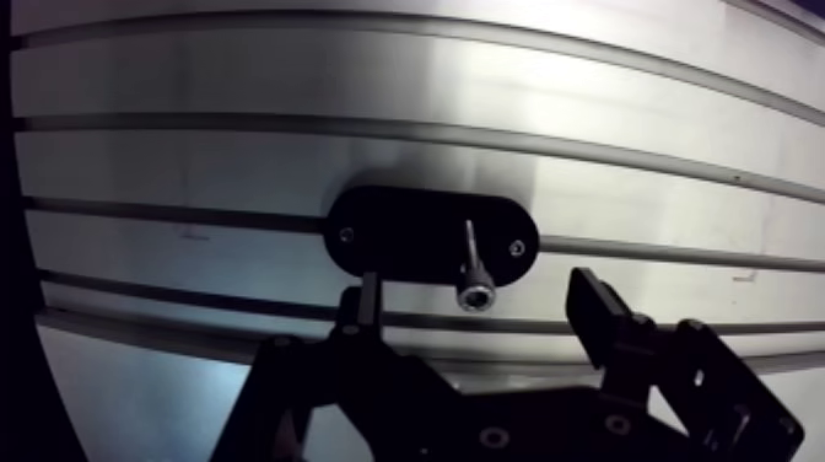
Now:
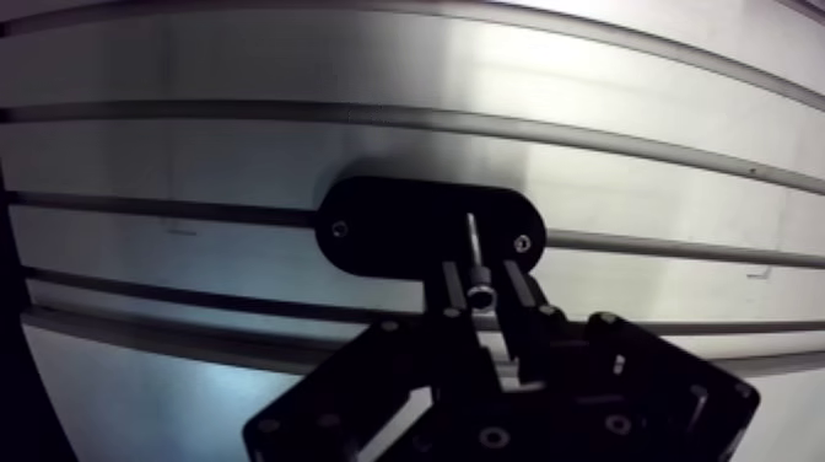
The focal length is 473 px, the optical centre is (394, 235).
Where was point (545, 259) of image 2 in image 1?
[538, 263]
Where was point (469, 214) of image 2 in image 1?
[467, 221]
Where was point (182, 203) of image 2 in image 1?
[194, 209]
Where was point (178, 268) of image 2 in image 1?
[190, 271]
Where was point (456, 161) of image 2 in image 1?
[454, 171]
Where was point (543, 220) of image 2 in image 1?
[536, 226]
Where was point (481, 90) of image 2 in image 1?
[477, 105]
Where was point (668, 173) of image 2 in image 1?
[653, 182]
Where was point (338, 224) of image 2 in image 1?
[345, 230]
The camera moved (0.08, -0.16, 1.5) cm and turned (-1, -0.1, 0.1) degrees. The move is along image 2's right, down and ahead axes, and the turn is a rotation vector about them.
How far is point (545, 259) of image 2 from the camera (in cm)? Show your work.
Match in image 1: (538, 263)
Lens distortion: small
Without the rotation = (538, 263) rotated by (1, 0.1, -0.1) degrees = (539, 254)
Disparity in x = 539 - 545 = -6 px, too small to triangulate
Depth ~ 22.2 cm
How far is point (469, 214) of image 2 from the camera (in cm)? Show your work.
Match in image 1: (467, 221)
Lens distortion: small
Without the rotation = (467, 221) rotated by (1, 0.1, -0.1) degrees = (468, 213)
Disparity in x = 468 - 469 = -1 px, too small to triangulate
Depth ~ 20.4 cm
